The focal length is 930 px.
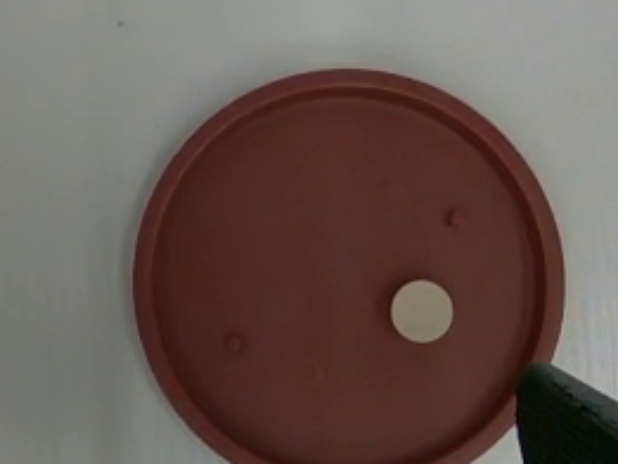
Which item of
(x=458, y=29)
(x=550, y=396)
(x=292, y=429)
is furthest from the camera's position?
(x=458, y=29)

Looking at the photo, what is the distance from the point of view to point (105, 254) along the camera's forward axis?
1.043 feet

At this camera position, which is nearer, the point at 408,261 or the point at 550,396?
the point at 550,396

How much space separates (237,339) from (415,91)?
0.105 metres

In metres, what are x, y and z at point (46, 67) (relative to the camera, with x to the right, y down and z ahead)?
(-0.093, -0.058, 0.324)

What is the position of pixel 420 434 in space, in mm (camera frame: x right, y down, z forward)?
(37, 69, 314)

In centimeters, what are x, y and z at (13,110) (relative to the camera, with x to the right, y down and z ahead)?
(-10.5, -4.3, 32.1)

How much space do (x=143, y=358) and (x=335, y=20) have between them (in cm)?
13.7

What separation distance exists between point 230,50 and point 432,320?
11.8 centimetres

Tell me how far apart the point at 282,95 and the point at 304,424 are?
11.3 centimetres

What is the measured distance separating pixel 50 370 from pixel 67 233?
0.157 feet

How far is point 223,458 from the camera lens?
0.996ft

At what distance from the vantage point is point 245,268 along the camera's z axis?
0.318 metres

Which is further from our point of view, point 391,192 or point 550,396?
point 391,192

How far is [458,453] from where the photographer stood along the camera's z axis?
310 millimetres

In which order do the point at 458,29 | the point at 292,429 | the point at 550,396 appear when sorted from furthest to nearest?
1. the point at 458,29
2. the point at 292,429
3. the point at 550,396

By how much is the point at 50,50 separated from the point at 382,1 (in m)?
0.119

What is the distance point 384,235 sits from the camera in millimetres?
324

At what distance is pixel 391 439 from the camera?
314 millimetres

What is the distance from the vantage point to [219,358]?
314 millimetres

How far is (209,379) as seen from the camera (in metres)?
0.313

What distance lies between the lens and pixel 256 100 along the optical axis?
0.319m
